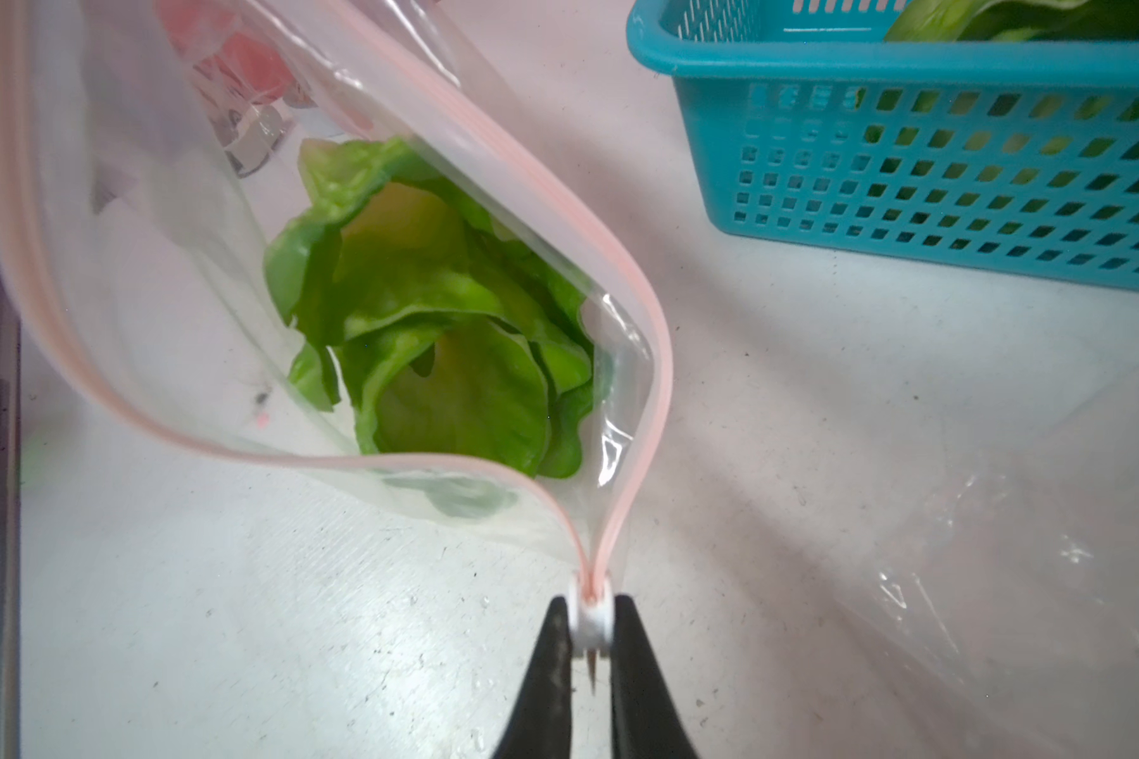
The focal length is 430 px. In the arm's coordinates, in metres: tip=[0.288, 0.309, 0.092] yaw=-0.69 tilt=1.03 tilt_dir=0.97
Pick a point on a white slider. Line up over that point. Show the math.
White slider: at (589, 613)
Going straight down, the gripper lands at: (589, 620)
Offset right in the picture ≈ 0.002 m
Offset up in the picture ≈ 0.001 m
Picture right, in the arm's axes = (cos(yaw), sin(yaw)) = (cos(-0.69), sin(-0.69)) = (0.771, -0.637)
Picture up, in the arm's axes = (-sin(yaw), cos(yaw)) = (0.637, 0.771)
Move = offset right · picture right + offset up · picture up = 0.002 · (0.771, -0.637) + 0.001 · (0.637, 0.771) = (0.002, -0.001) m
New position = tip + move = (0.288, 0.309) + (0.002, -0.001) = (0.290, 0.308) m
Length of the move = √(0.002² + (-0.001)²) = 0.002 m
Lined up already (within 0.02 m)? 0.002 < 0.02, so yes
